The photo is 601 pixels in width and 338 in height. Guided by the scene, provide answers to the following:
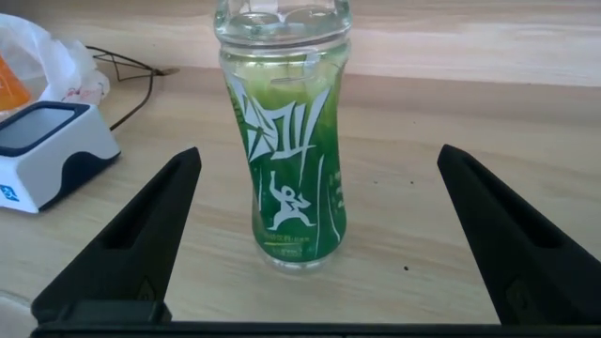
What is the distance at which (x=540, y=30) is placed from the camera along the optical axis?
0.410m

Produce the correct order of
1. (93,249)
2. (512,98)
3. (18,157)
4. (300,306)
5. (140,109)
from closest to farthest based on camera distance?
(93,249) → (300,306) → (18,157) → (512,98) → (140,109)

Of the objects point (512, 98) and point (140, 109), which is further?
point (140, 109)

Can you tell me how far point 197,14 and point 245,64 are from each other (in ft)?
1.782

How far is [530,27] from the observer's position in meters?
0.412

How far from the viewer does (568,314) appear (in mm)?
61

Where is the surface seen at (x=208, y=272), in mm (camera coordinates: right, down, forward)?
(-67, 80, 234)

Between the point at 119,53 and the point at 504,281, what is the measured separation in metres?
0.833

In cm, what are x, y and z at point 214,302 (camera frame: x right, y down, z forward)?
(-5.7, 9.4, 21.4)

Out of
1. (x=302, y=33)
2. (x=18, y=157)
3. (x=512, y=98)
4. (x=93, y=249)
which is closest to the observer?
(x=93, y=249)

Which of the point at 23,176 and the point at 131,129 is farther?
the point at 131,129

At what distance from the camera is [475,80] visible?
1.527ft

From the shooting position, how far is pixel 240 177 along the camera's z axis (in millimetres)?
323

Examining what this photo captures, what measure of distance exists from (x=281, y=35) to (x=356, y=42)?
0.410m

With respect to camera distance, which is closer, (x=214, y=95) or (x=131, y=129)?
(x=131, y=129)

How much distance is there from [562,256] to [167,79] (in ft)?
2.117

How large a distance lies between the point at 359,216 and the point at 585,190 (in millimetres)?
204

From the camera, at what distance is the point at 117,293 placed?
0.214 feet

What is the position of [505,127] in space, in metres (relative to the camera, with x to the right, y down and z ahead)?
(0.243, -0.047, 0.353)

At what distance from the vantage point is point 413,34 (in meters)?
0.462

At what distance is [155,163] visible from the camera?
362 mm

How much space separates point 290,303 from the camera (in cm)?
20.9

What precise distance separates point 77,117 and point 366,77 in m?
0.405
